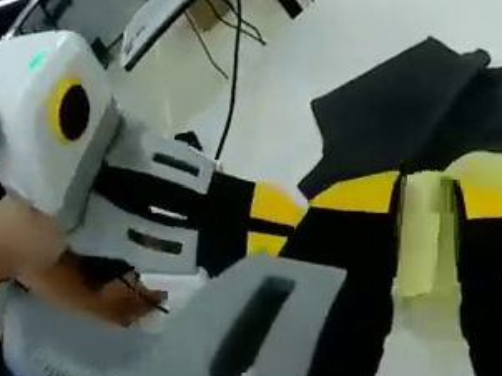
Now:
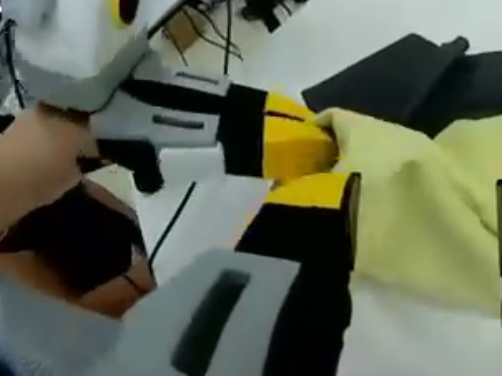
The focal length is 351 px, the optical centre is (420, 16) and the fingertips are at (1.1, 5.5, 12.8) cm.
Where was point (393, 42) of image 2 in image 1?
[411, 46]
